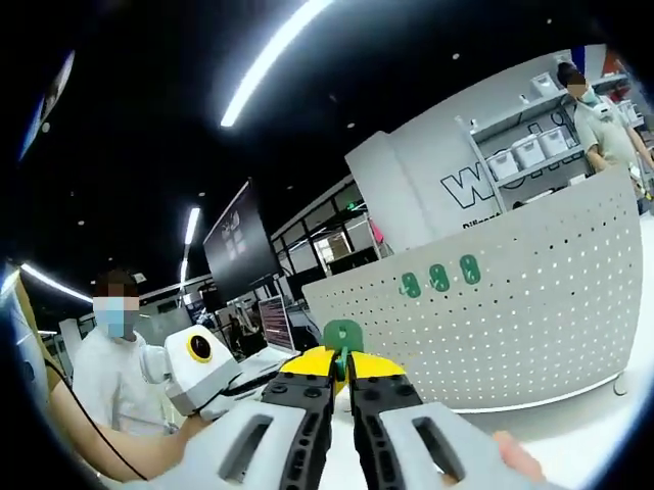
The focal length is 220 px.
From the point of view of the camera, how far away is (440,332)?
31.6 cm

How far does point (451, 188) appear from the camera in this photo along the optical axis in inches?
94.48

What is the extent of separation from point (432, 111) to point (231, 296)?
10.001 ft

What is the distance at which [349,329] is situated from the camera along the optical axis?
0.129 m

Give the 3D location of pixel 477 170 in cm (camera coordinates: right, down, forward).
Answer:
(168.7, -98.4, 211.1)

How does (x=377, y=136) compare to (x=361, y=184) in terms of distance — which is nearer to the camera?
(x=377, y=136)

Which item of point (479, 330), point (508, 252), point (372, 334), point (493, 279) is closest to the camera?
point (508, 252)

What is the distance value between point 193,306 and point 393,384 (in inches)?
244.34

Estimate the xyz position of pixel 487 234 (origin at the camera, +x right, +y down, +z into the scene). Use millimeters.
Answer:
(199, -23, 240)

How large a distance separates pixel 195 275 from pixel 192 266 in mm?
431

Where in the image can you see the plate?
(531, 306)

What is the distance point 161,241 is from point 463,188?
4976mm

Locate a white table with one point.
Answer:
(582,439)

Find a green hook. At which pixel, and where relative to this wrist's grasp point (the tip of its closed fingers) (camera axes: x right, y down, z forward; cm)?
(342, 335), offset (-0.9, -0.3, 0.1)

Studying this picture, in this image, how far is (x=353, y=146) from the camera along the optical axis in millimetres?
2999

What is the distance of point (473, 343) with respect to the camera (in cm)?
27.8

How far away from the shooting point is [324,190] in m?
4.260

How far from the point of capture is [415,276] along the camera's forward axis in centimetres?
32.8

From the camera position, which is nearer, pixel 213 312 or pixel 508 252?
pixel 508 252

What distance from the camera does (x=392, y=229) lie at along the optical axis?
2852mm
